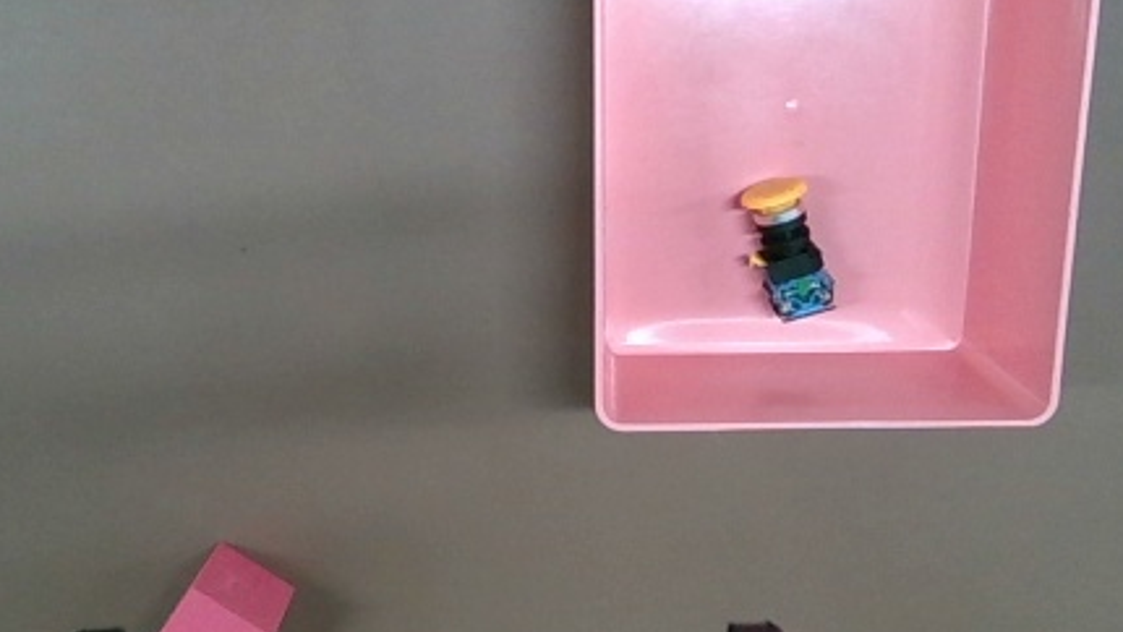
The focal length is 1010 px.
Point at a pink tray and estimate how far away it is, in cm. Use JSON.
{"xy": [844, 395], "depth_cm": 56.9}
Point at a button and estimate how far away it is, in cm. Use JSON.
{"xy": [784, 252], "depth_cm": 58.6}
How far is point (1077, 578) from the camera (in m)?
0.654
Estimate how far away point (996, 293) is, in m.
0.577
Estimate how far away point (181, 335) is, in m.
0.643
